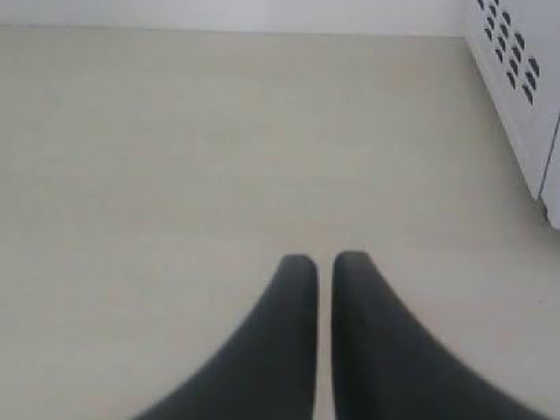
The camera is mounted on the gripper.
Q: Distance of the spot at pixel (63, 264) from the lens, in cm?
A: Approximately 38.9cm.
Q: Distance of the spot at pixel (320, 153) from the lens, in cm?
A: Approximately 47.4cm.
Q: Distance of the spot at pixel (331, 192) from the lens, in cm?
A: Approximately 43.9cm.
